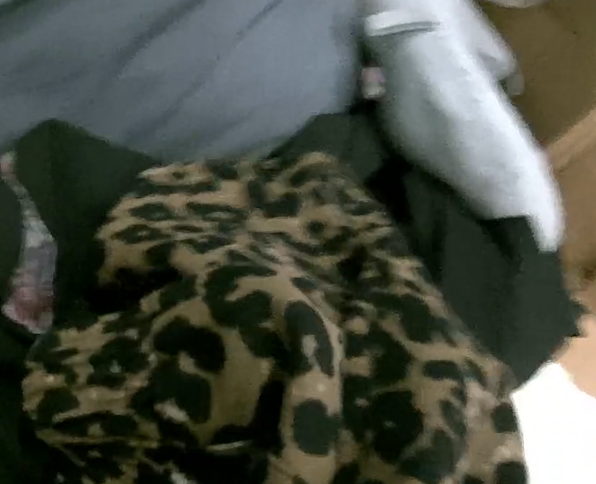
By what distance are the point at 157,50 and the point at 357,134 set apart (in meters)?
0.168

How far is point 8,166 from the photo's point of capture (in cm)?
25.3

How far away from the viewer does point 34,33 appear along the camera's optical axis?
0.251m

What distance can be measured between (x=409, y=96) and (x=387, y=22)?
0.188ft

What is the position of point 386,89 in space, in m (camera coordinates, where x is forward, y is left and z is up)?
(0.385, -0.066, 0.117)

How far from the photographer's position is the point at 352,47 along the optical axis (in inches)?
15.41

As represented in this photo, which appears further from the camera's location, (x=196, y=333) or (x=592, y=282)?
(x=592, y=282)

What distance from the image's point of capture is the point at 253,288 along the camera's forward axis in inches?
5.34

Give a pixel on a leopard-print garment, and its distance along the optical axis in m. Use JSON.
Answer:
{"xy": [268, 327], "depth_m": 0.129}

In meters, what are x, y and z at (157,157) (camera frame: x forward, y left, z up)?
(0.342, 0.092, 0.059)

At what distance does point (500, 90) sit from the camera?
0.575 meters

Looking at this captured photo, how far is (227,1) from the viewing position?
32.1cm

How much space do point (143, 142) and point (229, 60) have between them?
80 mm

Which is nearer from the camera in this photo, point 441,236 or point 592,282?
point 441,236

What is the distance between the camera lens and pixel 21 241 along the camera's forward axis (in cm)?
21.6

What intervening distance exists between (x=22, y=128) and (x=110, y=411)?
212mm

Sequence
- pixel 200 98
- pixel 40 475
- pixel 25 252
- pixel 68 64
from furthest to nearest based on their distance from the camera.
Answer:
pixel 200 98 > pixel 68 64 > pixel 25 252 > pixel 40 475

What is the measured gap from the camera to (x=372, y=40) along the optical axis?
37.6 cm
